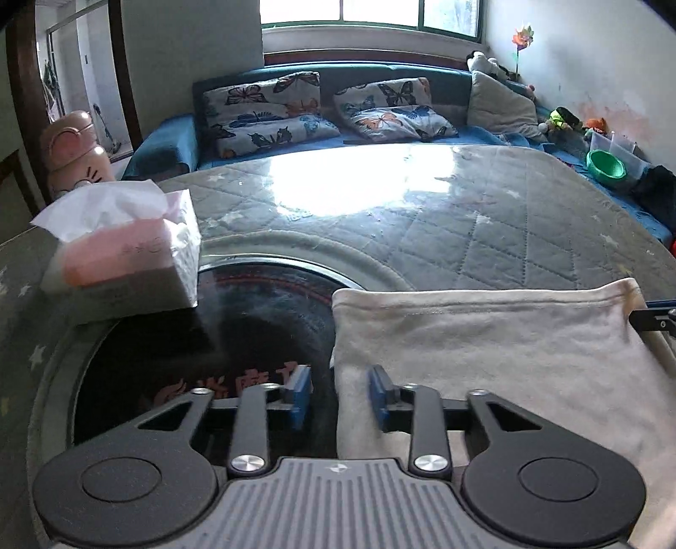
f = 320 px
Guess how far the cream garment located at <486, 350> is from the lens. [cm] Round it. Around 18 centimetres.
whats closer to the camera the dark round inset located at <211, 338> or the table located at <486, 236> The nearer one is the dark round inset.
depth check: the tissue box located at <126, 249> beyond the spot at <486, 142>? no
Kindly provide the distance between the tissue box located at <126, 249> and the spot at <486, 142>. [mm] Estimated: 1756 millimetres.
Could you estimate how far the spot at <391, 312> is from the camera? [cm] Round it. I'd estimate 19 centimetres.
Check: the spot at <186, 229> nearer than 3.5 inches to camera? no
